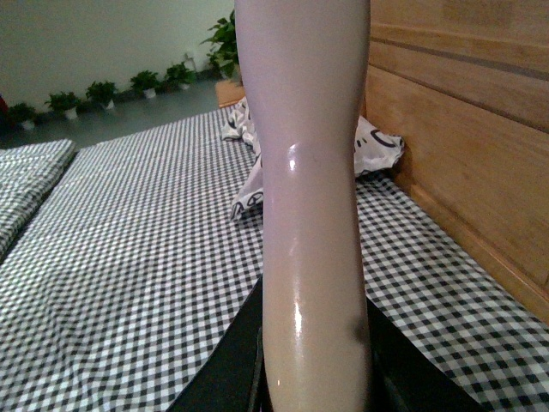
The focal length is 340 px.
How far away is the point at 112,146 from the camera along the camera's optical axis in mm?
1437

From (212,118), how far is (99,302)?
979 mm

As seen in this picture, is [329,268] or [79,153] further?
[79,153]

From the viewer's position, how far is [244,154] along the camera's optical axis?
109.4cm

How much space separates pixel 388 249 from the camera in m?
0.631

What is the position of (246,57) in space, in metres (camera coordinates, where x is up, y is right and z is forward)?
(0.044, -0.008, 0.098)

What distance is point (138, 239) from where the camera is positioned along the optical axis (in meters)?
0.830

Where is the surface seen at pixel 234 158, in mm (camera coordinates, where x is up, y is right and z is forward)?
(163, -127, 1084)

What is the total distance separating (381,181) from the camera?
82.1 centimetres

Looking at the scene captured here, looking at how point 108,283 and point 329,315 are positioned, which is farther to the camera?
point 108,283

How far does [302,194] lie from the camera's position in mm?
80

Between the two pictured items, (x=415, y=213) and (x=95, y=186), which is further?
(x=95, y=186)

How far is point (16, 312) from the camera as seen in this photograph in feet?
2.261

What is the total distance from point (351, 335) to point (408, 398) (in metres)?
0.017

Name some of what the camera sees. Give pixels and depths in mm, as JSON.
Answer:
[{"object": "pinkish handle", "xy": [313, 215], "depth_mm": 77}]

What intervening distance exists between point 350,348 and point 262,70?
73 mm

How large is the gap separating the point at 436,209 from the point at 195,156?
792mm

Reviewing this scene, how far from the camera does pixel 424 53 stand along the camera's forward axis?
22.51 inches
